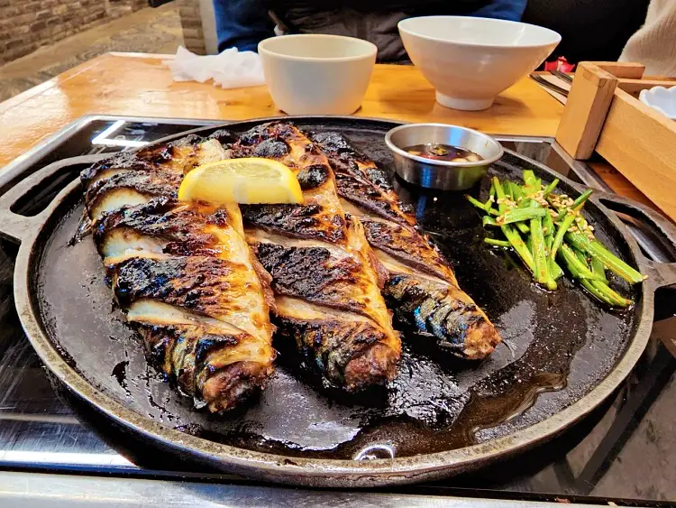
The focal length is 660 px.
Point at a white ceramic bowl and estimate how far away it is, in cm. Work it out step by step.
Pixel: (474, 56)
Edges: (409, 56), (552, 50)
Apparent size = √((552 - 409)² + (56 - 50)²) = 143 px
Actual size ≈ 12.9 cm
Depth = focal length × actual size / apparent size = 660 × 12.9 / 143 = 59.5 cm
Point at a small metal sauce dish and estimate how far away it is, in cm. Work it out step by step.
Pixel: (441, 168)
Edges: (388, 147), (501, 156)
Apparent size = √((501 - 388)² + (156 - 147)²) = 113 px
Actual size ≈ 8.3 cm
Depth = focal length × actual size / apparent size = 660 × 8.3 / 113 = 48.5 cm
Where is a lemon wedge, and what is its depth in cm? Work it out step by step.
Pixel: (242, 182)
Edges: (181, 183), (298, 183)
Apparent size = 298 - 181 = 117 px
Actual size ≈ 6.7 cm
Depth = focal length × actual size / apparent size = 660 × 6.7 / 117 = 37.8 cm
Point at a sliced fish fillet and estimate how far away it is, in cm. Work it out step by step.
Pixel: (184, 272)
Edges: (130, 153), (241, 400)
Apparent size = √((241 - 130)² + (400 - 153)²) = 271 px
Actual size ≈ 13.6 cm
Depth = focal length × actual size / apparent size = 660 × 13.6 / 271 = 33.1 cm
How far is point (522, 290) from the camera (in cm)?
38.8
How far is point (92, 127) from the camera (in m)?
0.556
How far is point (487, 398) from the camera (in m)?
0.321
